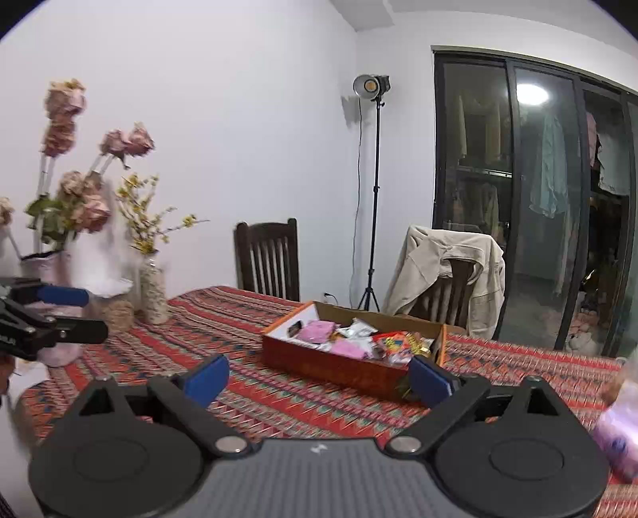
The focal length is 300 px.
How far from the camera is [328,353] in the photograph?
48.3cm

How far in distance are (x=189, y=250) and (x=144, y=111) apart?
48.5 centimetres

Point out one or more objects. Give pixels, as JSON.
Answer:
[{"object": "pink pack", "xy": [620, 430]}]

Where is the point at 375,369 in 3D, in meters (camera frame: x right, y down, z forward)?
(0.088, 0.131, 0.456)

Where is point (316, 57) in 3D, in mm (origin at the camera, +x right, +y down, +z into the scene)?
(-20, -1318, 1316)

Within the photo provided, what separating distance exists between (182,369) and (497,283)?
1258mm

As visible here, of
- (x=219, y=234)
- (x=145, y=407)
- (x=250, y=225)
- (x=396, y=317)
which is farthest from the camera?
(x=250, y=225)

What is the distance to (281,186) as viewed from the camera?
4.257ft

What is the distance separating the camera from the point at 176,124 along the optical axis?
29.92 inches

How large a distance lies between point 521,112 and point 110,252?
2460 millimetres

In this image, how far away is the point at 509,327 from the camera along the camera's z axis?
1.936 meters

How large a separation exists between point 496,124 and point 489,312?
1.426 metres

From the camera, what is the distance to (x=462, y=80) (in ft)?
5.186

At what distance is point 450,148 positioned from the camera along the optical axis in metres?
1.793

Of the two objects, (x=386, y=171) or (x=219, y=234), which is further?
(x=386, y=171)

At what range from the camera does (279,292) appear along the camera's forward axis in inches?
54.14

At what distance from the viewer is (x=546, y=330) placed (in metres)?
1.764

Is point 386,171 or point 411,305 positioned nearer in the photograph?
point 411,305
